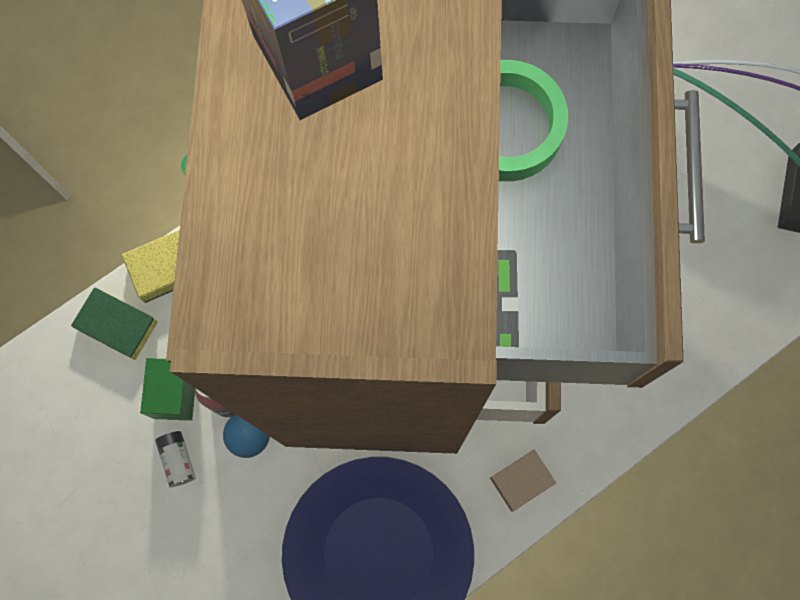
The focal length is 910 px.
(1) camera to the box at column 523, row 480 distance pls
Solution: about 1093 mm
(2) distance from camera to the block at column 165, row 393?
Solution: about 1091 mm
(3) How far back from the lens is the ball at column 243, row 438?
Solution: about 1082 mm
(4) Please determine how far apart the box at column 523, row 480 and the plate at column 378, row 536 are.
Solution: about 187 mm
